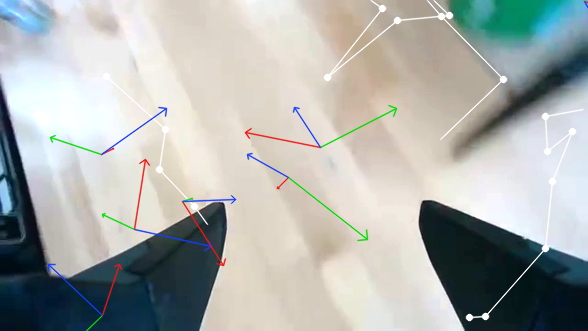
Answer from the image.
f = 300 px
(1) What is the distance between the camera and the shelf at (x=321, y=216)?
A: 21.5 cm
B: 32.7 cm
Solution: B: 32.7 cm
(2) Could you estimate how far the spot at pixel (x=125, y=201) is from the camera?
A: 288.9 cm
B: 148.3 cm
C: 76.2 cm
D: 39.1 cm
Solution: D: 39.1 cm
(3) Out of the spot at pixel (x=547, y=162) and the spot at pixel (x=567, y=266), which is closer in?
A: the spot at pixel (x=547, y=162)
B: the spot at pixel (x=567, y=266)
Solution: B: the spot at pixel (x=567, y=266)
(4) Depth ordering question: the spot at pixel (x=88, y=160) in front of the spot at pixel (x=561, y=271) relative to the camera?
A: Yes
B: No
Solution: B: No
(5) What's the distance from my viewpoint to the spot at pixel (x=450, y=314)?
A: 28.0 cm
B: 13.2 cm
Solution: A: 28.0 cm
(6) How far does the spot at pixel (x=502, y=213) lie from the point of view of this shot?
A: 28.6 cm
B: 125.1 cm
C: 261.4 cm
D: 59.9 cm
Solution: A: 28.6 cm
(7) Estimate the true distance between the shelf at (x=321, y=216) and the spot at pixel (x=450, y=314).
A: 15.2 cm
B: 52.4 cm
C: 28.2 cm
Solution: A: 15.2 cm
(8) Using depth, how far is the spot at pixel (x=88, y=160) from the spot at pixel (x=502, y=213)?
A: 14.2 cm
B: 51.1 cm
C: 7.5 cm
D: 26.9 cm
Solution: B: 51.1 cm
